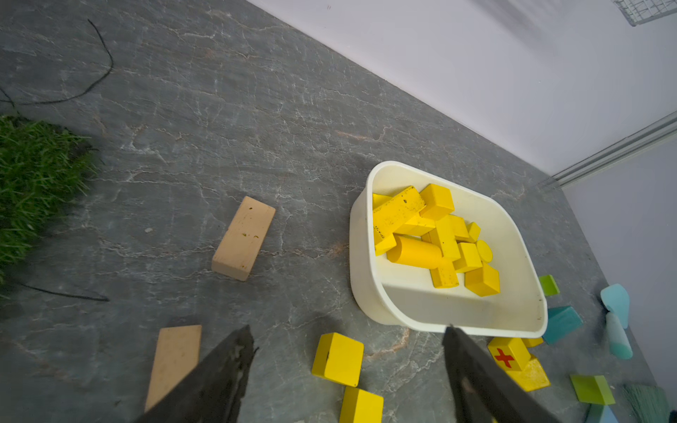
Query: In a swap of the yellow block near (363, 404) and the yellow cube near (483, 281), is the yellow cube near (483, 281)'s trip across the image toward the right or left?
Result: left
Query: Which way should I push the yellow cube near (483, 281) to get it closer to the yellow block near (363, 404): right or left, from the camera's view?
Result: left
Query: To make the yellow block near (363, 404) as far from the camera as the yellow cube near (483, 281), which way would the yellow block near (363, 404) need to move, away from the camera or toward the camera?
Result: away from the camera
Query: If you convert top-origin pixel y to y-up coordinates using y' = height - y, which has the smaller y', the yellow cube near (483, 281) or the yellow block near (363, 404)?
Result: the yellow block
